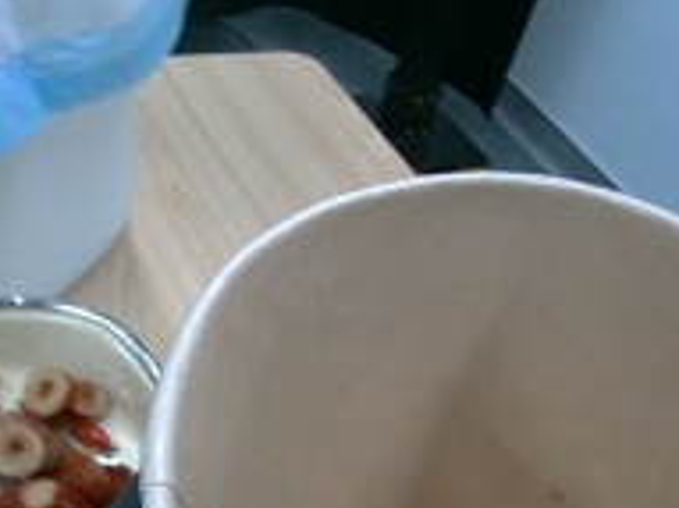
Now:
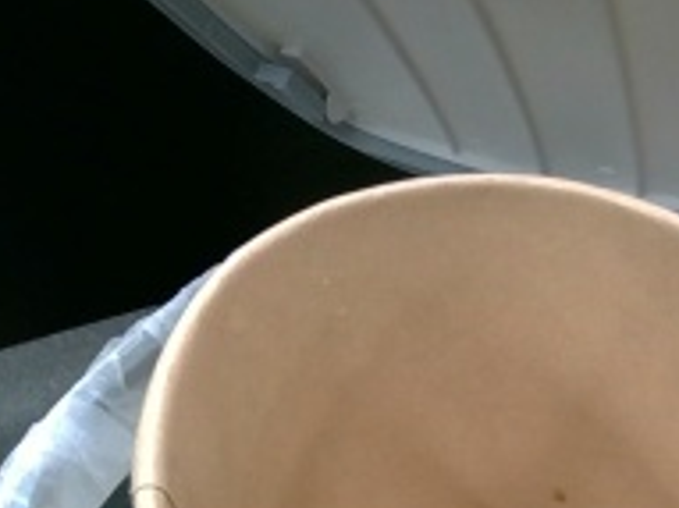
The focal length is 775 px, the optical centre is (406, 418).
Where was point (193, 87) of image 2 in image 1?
out of view
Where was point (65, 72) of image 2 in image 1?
out of view
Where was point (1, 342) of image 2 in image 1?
out of view
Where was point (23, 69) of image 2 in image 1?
out of view
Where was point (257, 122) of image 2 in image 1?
out of view
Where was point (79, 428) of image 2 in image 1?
out of view
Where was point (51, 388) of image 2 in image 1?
out of view
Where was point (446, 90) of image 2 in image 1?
out of view
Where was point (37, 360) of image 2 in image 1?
out of view
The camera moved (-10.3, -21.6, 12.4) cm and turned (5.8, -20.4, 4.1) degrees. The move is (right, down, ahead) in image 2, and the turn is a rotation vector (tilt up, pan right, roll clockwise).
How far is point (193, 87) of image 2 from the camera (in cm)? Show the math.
In image 1: out of view, so can't triangulate
Depth by eye ~ 120.7 cm
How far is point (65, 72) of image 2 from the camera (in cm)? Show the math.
In image 1: out of view, so can't triangulate
Depth by eye ~ 112.6 cm
